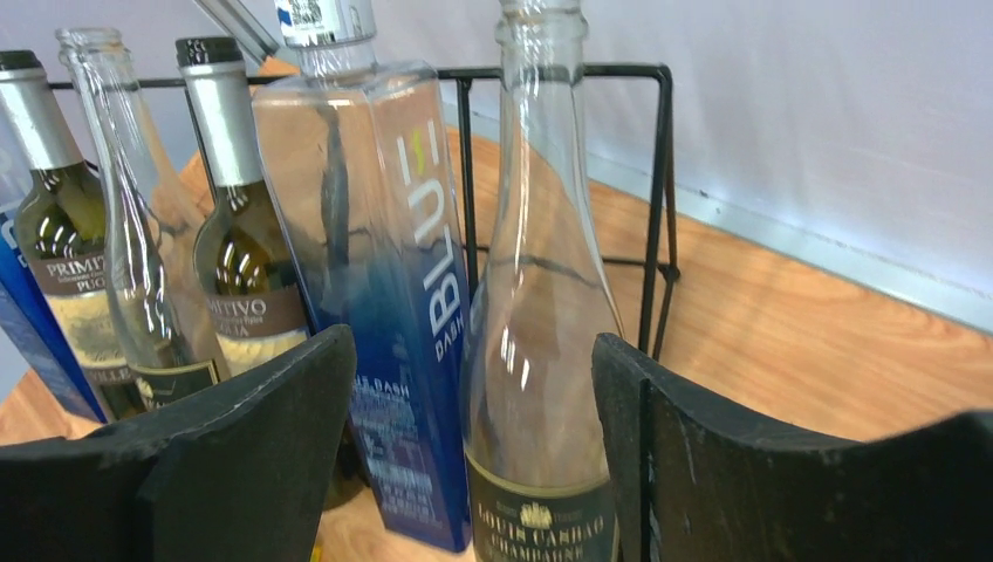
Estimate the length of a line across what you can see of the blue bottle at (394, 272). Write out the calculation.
True size ≈ 7.1 cm
Endpoints: (307, 286), (461, 262)
Apparent size = √((461 - 307)² + (286 - 262)²) = 156 px
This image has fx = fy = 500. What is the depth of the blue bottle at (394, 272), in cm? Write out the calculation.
Depth = focal length · true size / apparent size = 500 · 7.1 / 156 = 22.8 cm
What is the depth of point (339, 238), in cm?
21.0
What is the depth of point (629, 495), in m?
0.106
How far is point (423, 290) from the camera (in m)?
0.224
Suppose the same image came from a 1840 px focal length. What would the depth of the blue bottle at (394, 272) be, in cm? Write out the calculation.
Depth = focal length · true size / apparent size = 1840 · 7.1 / 156 = 83.7 cm
